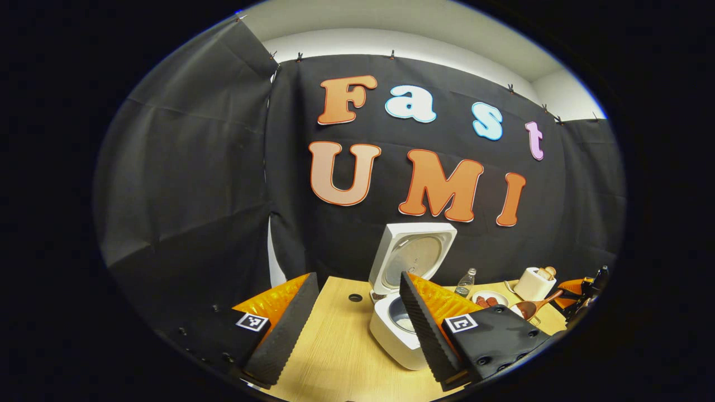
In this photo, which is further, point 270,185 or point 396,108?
point 270,185

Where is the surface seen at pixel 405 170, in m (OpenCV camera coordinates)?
(0.194, -0.158, 0.709)

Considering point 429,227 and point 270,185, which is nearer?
point 429,227

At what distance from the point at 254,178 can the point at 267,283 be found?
676 millimetres

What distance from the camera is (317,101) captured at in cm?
73.9

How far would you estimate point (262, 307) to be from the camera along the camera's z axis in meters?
0.083

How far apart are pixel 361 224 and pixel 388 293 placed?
416mm

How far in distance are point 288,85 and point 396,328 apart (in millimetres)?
1288

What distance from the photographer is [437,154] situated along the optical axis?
678mm

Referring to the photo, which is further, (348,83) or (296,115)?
(296,115)

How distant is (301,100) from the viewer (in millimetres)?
759

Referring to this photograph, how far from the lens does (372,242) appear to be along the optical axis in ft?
2.649

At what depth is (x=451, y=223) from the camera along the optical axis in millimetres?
714

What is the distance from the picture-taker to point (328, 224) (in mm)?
852

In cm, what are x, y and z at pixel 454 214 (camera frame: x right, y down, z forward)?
(42.5, 5.5, 70.3)

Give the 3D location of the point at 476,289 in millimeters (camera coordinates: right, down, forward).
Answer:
(599, 496, 660)

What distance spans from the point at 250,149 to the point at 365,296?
2.979 feet

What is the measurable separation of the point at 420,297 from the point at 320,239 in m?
0.851

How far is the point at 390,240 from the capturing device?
1.199ft

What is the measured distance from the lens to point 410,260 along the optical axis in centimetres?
42.8

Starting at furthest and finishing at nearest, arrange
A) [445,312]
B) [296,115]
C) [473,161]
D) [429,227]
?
[296,115], [473,161], [429,227], [445,312]

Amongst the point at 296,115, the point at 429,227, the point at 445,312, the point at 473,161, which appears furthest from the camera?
the point at 296,115

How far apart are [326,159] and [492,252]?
3.265 feet
